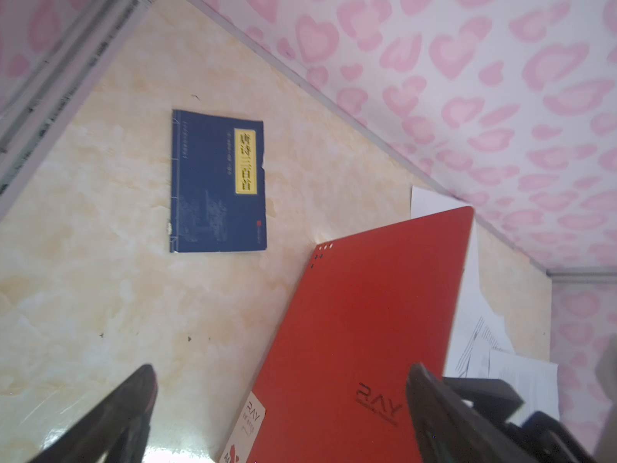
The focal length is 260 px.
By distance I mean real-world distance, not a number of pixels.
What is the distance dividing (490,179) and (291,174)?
0.439 metres

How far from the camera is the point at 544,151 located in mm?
502

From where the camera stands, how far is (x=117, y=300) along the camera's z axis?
10.99 inches

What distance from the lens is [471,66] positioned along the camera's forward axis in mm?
407

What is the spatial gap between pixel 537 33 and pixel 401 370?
0.422m

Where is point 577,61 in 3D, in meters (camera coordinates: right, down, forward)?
(0.341, -0.204, 0.375)

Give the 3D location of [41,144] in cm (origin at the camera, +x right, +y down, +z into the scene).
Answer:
(-31.2, -9.5, 26.8)

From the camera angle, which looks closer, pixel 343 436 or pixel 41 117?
pixel 343 436

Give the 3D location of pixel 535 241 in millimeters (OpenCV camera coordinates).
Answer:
(577, 24, 740)

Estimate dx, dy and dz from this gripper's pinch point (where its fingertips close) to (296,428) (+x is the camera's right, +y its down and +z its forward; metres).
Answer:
(0.000, 0.115, 0.141)

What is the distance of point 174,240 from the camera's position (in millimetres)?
312

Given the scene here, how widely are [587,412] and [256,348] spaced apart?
2.795 ft

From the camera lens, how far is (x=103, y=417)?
0.209 feet

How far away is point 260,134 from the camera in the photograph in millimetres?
380

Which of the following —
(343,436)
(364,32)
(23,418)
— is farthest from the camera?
(364,32)

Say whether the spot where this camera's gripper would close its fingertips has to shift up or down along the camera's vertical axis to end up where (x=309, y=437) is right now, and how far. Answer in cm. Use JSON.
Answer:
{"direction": "down", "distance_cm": 10.8}

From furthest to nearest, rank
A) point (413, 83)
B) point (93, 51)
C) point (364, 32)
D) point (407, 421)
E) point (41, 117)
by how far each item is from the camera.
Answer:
point (413, 83) > point (364, 32) > point (93, 51) > point (41, 117) > point (407, 421)

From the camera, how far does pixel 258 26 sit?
422 millimetres

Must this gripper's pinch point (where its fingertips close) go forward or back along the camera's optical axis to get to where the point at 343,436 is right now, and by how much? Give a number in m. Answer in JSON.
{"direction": "forward", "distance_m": 0.098}

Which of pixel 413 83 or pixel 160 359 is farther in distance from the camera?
pixel 413 83

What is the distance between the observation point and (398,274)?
234mm

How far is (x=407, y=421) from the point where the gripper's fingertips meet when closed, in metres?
0.114

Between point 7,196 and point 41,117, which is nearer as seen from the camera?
point 7,196

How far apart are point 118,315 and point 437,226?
0.343m

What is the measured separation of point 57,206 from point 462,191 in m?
0.748

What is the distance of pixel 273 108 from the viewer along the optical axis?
42.6cm

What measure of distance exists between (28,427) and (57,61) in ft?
1.334
